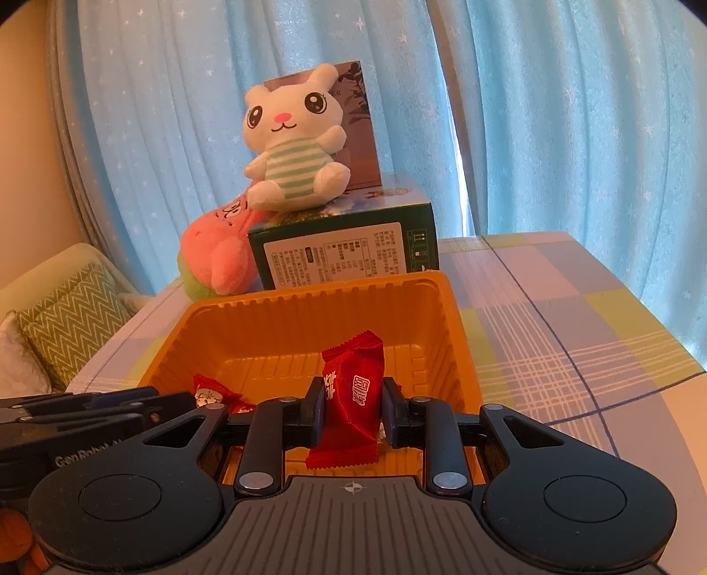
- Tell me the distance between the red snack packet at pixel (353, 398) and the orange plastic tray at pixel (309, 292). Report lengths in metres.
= 0.194
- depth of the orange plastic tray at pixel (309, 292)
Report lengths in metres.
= 0.307
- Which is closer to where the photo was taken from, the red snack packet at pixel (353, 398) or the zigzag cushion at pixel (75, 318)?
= red snack packet
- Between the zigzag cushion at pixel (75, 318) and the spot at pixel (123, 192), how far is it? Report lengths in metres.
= 0.487
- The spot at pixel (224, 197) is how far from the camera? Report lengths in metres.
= 0.754
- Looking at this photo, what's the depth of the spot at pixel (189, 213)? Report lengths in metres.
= 0.878
